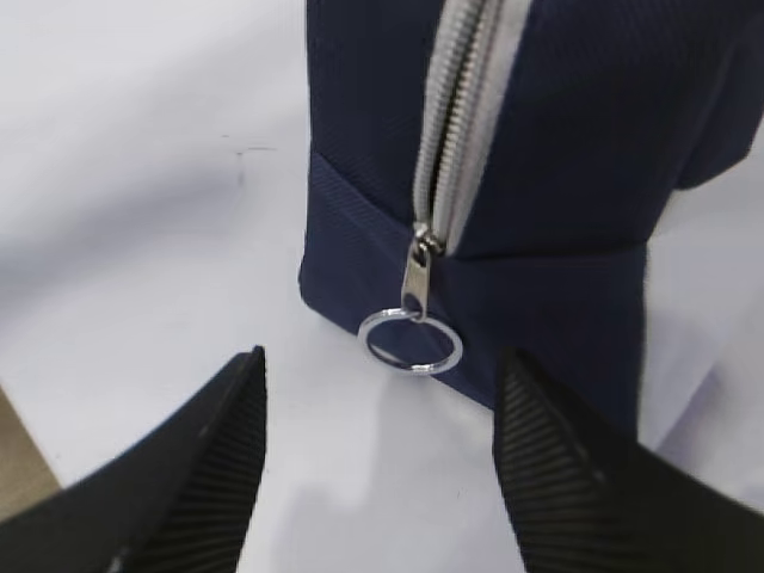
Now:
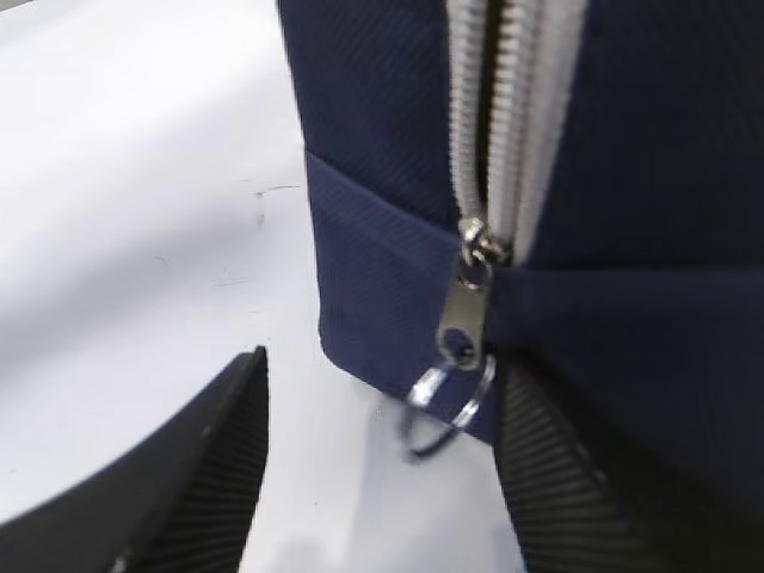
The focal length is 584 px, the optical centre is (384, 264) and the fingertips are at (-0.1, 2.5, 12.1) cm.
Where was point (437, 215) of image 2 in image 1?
[399, 214]
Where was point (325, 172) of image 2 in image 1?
[324, 168]
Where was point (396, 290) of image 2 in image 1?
[365, 262]
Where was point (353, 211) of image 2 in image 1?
[341, 200]
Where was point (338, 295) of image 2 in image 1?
[320, 258]
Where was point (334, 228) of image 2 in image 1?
[325, 210]
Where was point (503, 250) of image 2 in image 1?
[439, 246]
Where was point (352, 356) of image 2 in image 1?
[325, 302]
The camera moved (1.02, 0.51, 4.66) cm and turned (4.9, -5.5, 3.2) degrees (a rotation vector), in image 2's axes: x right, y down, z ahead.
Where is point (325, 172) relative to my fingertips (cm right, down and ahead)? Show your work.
Match in image 1: (324, 168)
Lens distortion: small
With the camera's turn undone = (324, 168) rotated by (-4.9, 5.5, -3.2) degrees = (377, 221)
Disparity in x = 377 - 325 = 52 px
Pixels from centre = 377 - 384 = -7 px
Depth = (focal length × move right - pixels from centre × move ahead) / disparity = (584 × 1.02 - (-7) × 4.66) / 52 = (595.68 - (-32.62)) / 52 = 628.3 / 52 = 12.1 cm
Right of the camera = (x - centre x) × depth / focal length = (325 - 384) × 12.1 / 584 = -1.2 cm
Down from the camera = (y - centre y) × depth / focal length = (172 - 264) × 12.1 / 584 = -1.9 cm
From the fingertips = (right, down, depth) - fingertips = (-1.2, -1.9, 12.1) - (-0.1, 2.5, 12.1) = (-1.1, -4.4, 0.0) cm
Between the fingers? no
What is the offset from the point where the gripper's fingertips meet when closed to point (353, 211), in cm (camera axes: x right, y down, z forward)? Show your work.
Match in image 1: (341, 200)
Lens distortion: small
With the camera's turn undone = (341, 200) rotated by (-4.9, 5.5, -3.2) degrees = (395, 251)
Disparity in x = 395 - 353 = 42 px
Pixels from centre = 395 - 384 = 11 px
Depth = (focal length × move right - pixels from centre × move ahead) / disparity = (584 × 1.02 - 11 × 4.66) / 42 = (595.68 - 51.26) / 42 = 544.42 / 42 = 13.0 cm
Right of the camera = (x - centre x) × depth / focal length = (353 - 384) × 13.0 / 584 = -0.7 cm
Down from the camera = (y - centre y) × depth / focal length = (211 - 264) × 13.0 / 584 = -1.2 cm
From the fingertips = (right, down, depth) - fingertips = (-0.7, -1.2, 13.0) - (-0.1, 2.5, 12.1) = (-0.6, -3.7, 0.9) cm
Between the fingers? no
